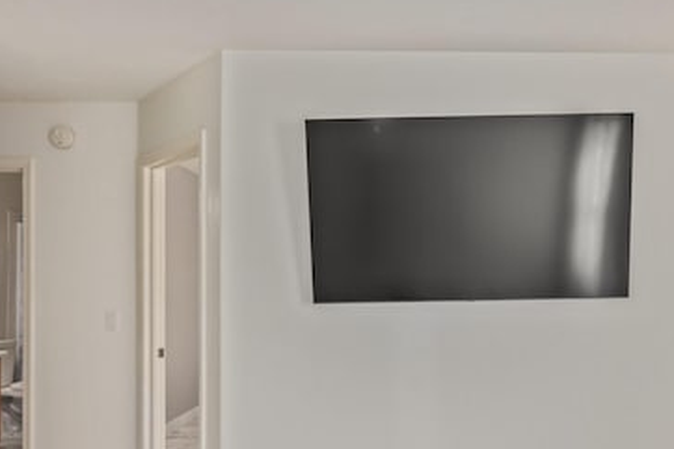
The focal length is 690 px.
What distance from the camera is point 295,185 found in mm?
3162

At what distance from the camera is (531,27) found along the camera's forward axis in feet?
9.27

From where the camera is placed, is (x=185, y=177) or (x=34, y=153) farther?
(x=185, y=177)

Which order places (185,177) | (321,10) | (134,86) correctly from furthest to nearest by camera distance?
1. (185,177)
2. (134,86)
3. (321,10)

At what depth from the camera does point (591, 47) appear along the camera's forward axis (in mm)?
3043

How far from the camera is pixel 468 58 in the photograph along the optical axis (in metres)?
3.15

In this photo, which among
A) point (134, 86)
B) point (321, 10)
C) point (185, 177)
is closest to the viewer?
point (321, 10)

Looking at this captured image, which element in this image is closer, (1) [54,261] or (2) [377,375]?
(2) [377,375]

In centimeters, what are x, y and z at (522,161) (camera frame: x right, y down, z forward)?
(81, -27, 298)

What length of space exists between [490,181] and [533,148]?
0.24m

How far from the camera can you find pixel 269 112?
10.5ft

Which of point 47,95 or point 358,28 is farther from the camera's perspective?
point 47,95

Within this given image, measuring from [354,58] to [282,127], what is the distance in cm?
45

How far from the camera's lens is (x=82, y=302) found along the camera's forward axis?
416 cm

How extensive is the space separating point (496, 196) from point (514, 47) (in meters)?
0.67

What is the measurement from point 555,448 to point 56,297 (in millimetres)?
2909

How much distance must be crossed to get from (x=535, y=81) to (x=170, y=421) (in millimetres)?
4439

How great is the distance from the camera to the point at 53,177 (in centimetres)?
423

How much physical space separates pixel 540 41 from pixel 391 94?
68 centimetres

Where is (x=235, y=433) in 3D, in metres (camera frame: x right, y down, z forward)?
(-0.45, 0.93, 3.10)

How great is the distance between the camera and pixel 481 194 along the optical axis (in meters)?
2.99

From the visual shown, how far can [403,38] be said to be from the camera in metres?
3.01

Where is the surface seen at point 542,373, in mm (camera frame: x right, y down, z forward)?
(926, 669, 3004)
